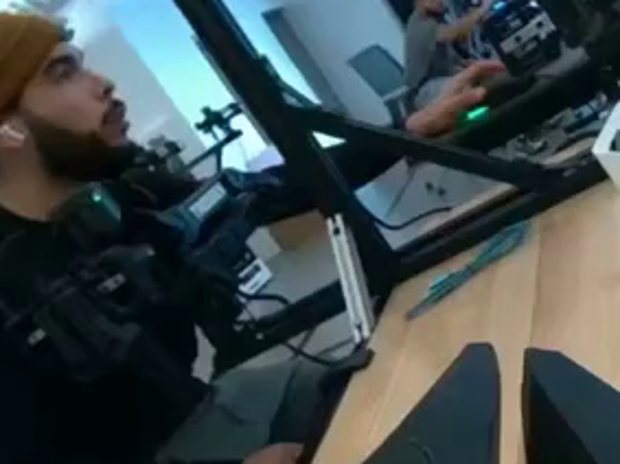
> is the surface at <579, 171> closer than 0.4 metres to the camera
No.
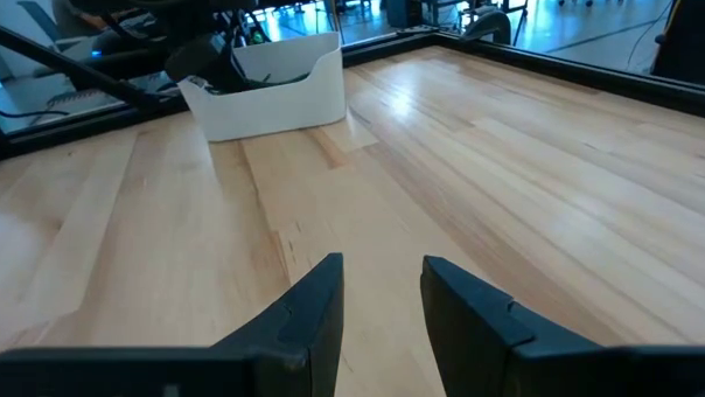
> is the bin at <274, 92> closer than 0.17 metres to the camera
No.
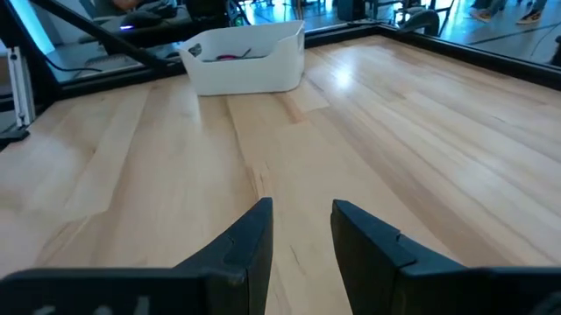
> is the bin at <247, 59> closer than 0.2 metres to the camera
No.
